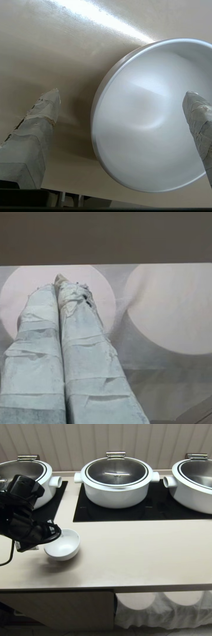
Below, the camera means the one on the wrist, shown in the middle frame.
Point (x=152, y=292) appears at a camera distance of 30.3 inches.
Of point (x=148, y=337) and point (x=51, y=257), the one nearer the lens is point (x=51, y=257).
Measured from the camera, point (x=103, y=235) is 13.5 inches away.
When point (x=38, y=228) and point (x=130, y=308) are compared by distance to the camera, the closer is point (x=38, y=228).
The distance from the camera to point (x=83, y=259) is 14.9 inches.
